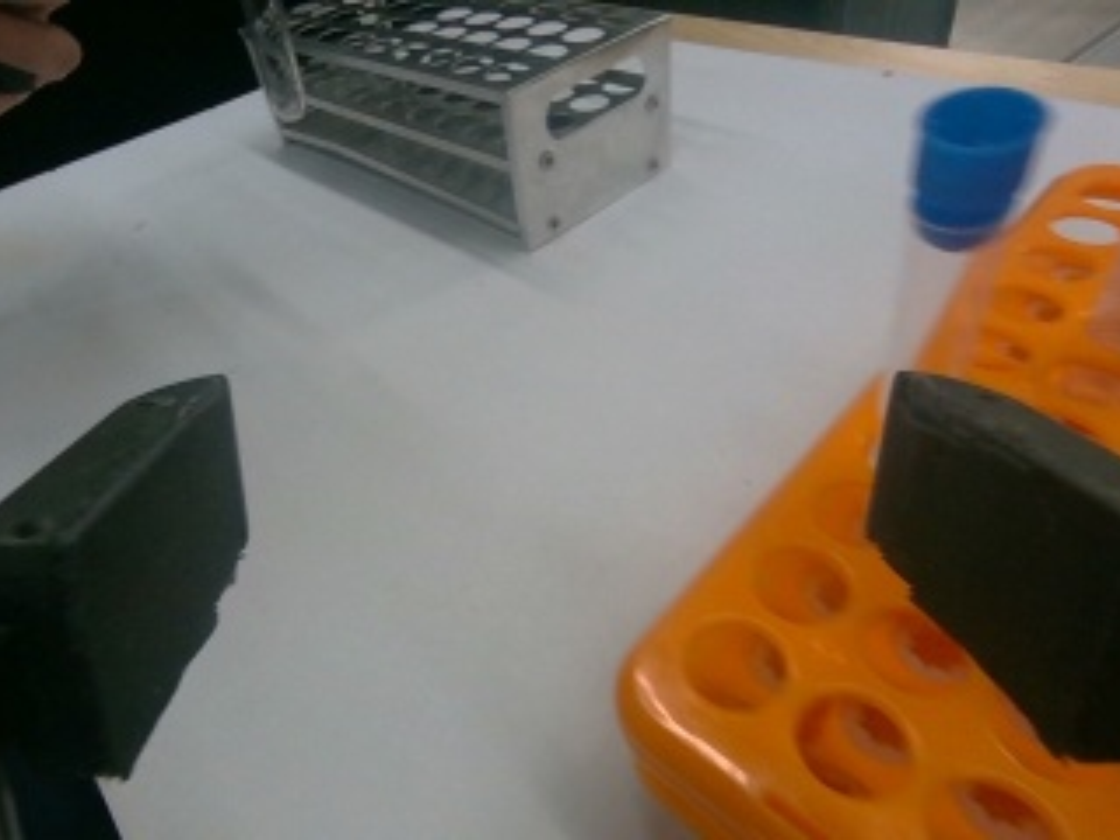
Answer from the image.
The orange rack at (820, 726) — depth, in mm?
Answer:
Somewhere near 131 mm.
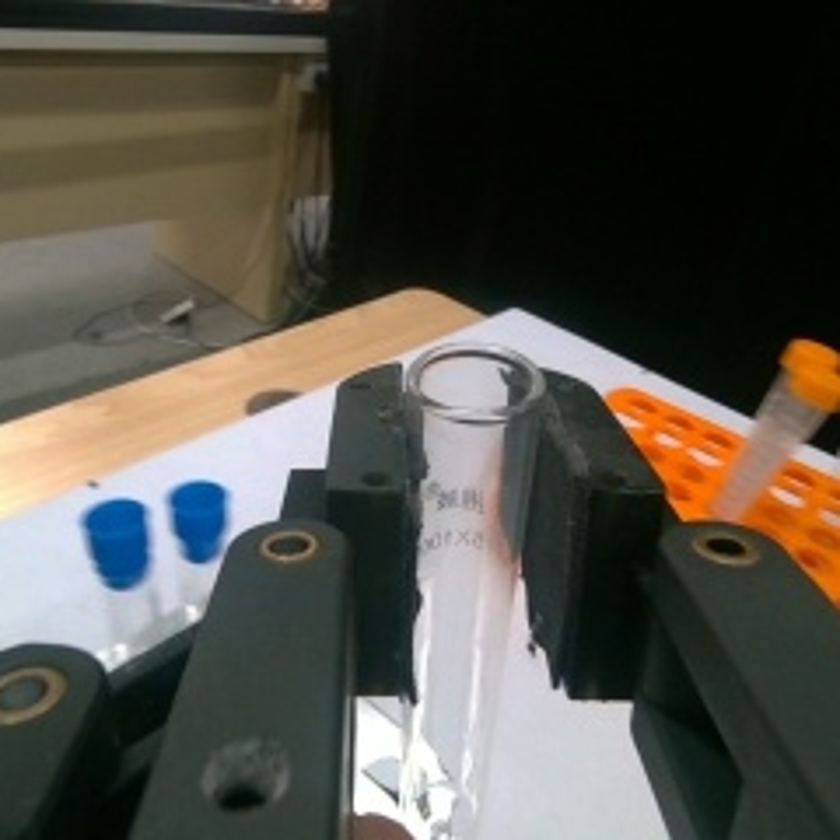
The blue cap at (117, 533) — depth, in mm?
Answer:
Somewhere near 192 mm.
